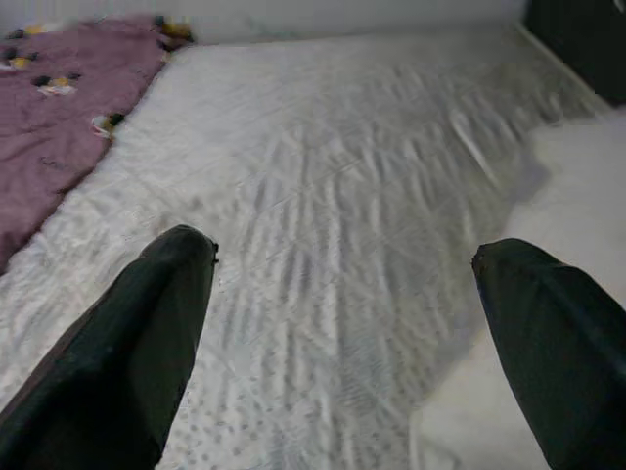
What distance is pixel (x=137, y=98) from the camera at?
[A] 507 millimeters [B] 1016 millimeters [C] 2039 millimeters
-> B
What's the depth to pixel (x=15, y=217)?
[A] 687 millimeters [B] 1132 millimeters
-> A
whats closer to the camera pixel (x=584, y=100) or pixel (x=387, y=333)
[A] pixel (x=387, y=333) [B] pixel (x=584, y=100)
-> A
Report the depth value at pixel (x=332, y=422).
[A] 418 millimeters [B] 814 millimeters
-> A
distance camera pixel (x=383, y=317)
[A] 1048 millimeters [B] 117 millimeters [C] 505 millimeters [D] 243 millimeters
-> C
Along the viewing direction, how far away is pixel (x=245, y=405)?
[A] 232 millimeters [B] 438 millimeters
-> B
